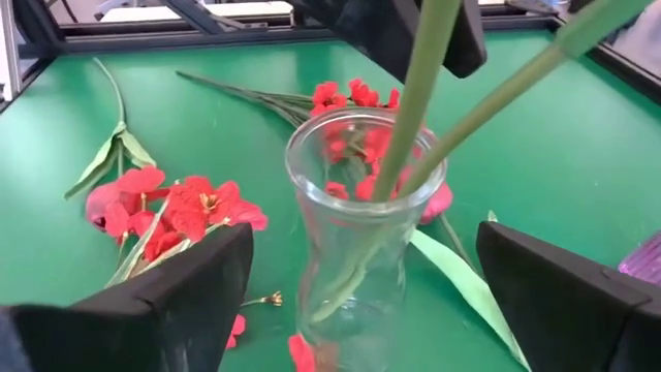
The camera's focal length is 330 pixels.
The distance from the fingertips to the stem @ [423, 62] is 63 mm.
